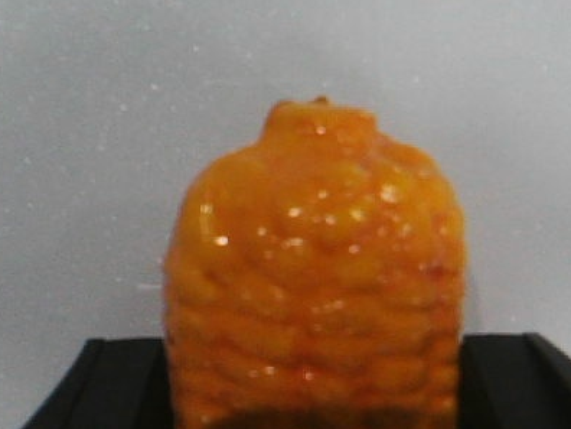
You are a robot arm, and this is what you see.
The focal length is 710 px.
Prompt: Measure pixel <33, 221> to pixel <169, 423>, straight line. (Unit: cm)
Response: About 4.9 centimetres, straight-line.

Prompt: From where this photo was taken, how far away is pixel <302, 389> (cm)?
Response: Approximately 9.2 centimetres.

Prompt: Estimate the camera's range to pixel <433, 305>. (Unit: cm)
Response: 9.4 centimetres.

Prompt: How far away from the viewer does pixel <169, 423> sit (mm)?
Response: About 111 millimetres from the camera.

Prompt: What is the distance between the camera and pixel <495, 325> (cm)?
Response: It's roughly 13.6 centimetres from the lens.

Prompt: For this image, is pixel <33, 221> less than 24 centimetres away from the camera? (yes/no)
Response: yes

